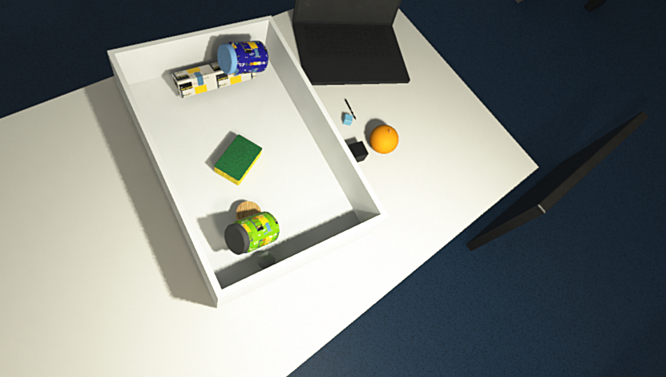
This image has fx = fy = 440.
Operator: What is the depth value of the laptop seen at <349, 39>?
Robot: 1306 millimetres
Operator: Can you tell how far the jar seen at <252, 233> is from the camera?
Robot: 891 millimetres
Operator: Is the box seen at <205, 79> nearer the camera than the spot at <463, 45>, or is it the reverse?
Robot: the box seen at <205, 79>
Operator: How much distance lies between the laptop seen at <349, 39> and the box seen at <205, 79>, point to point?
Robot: 462 millimetres
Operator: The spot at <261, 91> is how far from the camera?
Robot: 1165 millimetres
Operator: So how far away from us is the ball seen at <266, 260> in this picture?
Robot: 947 millimetres
